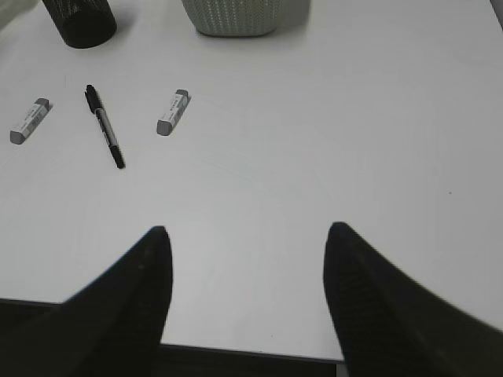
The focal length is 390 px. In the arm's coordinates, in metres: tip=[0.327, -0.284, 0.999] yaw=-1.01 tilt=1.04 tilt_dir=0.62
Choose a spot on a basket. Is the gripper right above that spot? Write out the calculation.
Basket: at (231, 16)
Going straight down, the gripper lands at: (275, 370)
Offset right in the image ≈ -0.031 m
Offset up in the image ≈ 0.397 m
Image right, in the arm's axes = (cos(yaw), sin(yaw)) = (cos(-1.01), sin(-1.01)) = (0.532, -0.847)
Image up, in the arm's axes = (-sin(yaw), cos(yaw)) = (0.847, 0.532)
Move = offset right × image right + offset up × image up = -0.031 × (0.532, -0.847) + 0.397 × (0.847, 0.532) = (0.320, 0.237) m
Goal = tip + move = (0.327, -0.284) + (0.320, 0.237) = (0.647, -0.047) m
Length of the move = √(0.320² + 0.237²) = 0.398 m
Lined up (within 0.02 m)? 0.398 ≥ 0.02, so no
